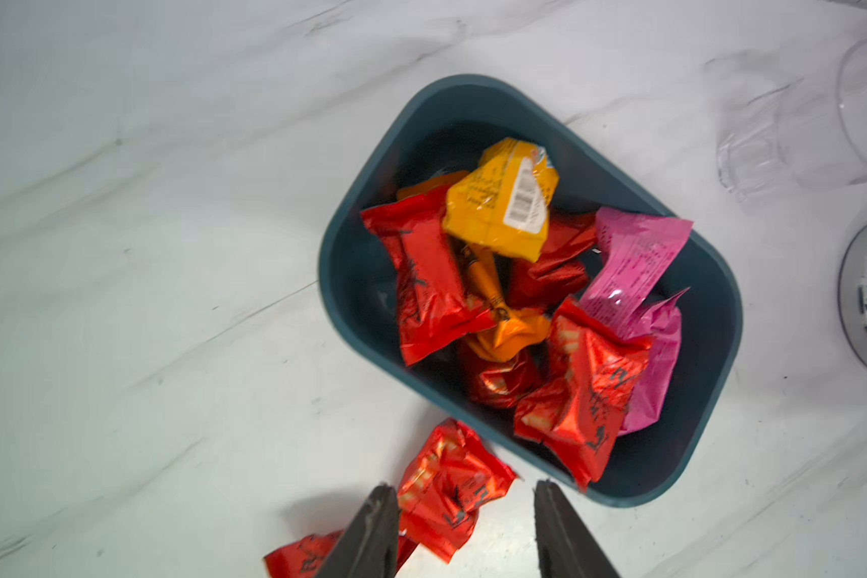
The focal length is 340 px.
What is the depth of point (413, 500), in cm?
20.8
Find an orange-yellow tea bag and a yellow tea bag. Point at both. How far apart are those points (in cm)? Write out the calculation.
Orange-yellow tea bag: pixel (522, 327), depth ≈ 18.9 cm
Yellow tea bag: pixel (498, 203), depth ≈ 17.0 cm
Offset across the image ≈ 6.2 cm
Depth offset = 18.9 - 17.0 = 1.9 cm
Distance = √(offset across the image² + depth offset²) = √(6.2² + 1.9²) = 6.5 cm
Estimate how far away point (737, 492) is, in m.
0.285
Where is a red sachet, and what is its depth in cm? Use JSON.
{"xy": [569, 415], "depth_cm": 16.7}
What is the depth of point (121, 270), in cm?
20.7
